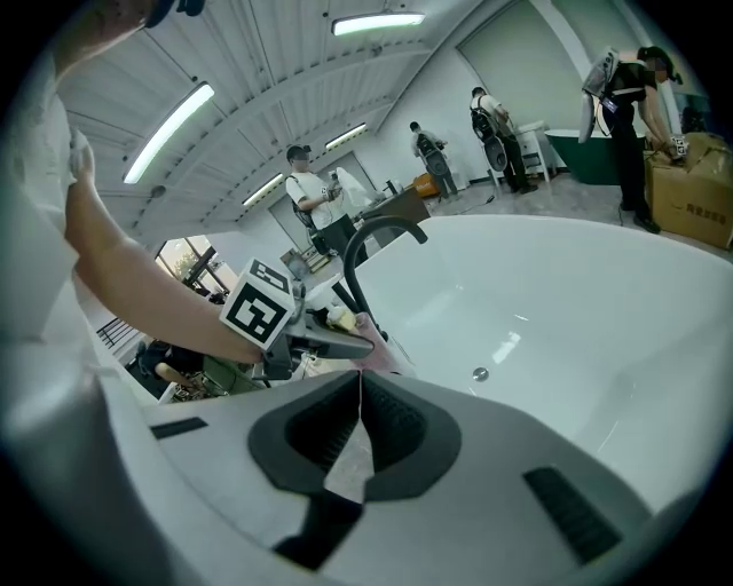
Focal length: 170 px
<question>Check the photo: how much farther is the point at column 259, row 188 than the point at column 249, row 333? Answer in metres.</question>
<answer>3.35</answer>
<question>Tell me how far into the scene the point at column 407, row 255 sits, measured from the camera. Answer in metres.</question>
<answer>1.07</answer>
<question>Range to the point at column 449, row 145? Answer in metres.</question>
<answer>2.98</answer>
<question>How far into the scene is the point at column 249, row 192, counting from the camera? Answer in metres.</question>
<answer>3.69</answer>
<question>what is distance of the point at column 270, row 317 to the camera
Answer in metres.</question>
<answer>0.17</answer>
<question>i need the depth for the point at column 297, row 135
Answer in metres.</question>
<answer>2.86</answer>
